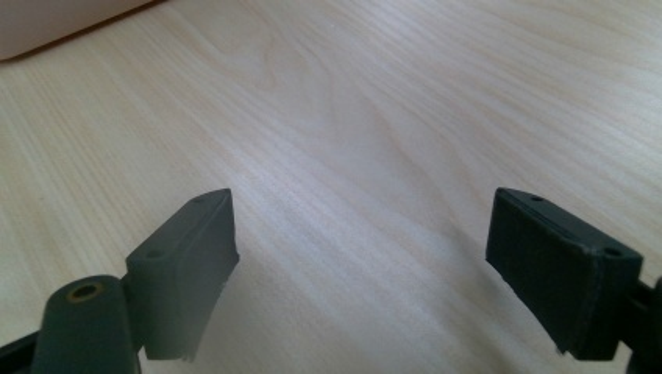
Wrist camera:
The photo places the spot at pixel (89, 142) at a depth of 13.6 centimetres.
Of the spot at pixel (30, 183) and the spot at pixel (103, 31), the camera is farther from the spot at pixel (103, 31).
From the lens, the spot at pixel (24, 317) is about 10.5 centimetres away.
Comparing how far the spot at pixel (581, 357) and the spot at pixel (136, 89) are from the camera, the farther is the spot at pixel (136, 89).
